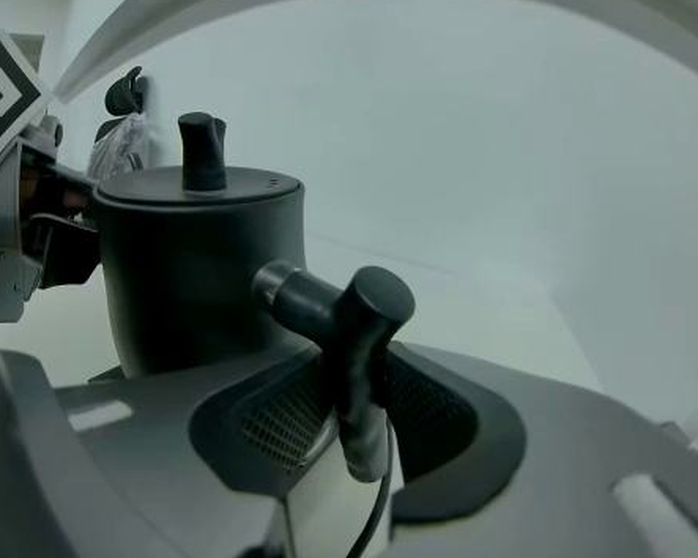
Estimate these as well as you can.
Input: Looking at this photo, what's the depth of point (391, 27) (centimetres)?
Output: Close to 29.4 centimetres.
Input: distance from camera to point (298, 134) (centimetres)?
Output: It's roughly 47.2 centimetres from the lens.
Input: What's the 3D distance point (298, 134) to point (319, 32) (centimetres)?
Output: Somewhere around 24.2 centimetres.
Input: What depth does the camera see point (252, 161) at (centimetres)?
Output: 55.0 centimetres.
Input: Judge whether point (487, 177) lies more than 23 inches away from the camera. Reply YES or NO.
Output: NO
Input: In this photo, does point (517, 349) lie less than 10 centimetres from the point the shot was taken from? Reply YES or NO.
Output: NO
